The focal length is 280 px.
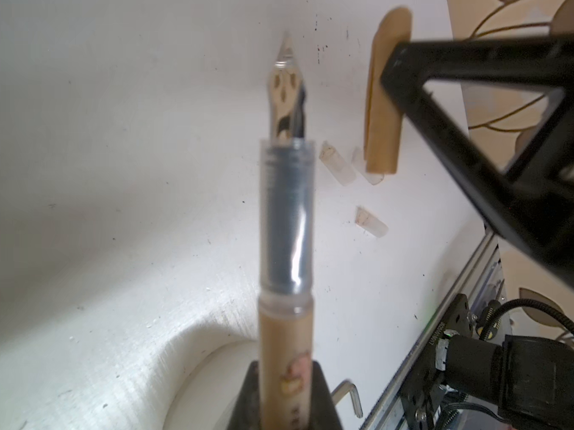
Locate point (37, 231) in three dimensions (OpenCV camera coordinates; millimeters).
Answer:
(-114, 7, 128)

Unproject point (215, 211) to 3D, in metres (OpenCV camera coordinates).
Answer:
(-0.046, -0.002, 0.183)

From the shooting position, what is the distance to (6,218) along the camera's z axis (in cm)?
12.2

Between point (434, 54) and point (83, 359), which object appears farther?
point (83, 359)

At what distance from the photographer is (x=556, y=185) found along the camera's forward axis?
0.274 ft

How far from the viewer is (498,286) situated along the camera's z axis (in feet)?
1.833

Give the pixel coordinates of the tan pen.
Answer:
(286, 227)

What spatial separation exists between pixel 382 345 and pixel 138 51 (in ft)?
1.037

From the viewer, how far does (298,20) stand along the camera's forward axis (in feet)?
0.781

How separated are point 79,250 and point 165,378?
81mm

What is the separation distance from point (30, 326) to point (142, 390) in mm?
62

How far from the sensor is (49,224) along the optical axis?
0.131 metres

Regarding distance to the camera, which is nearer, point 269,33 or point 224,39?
point 224,39

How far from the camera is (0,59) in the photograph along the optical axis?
4.82 inches

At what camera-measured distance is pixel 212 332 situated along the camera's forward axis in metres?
0.179

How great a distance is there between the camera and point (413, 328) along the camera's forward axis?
34.1 cm

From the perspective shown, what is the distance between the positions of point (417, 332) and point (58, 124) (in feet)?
1.258

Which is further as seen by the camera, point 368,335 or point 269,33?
point 368,335
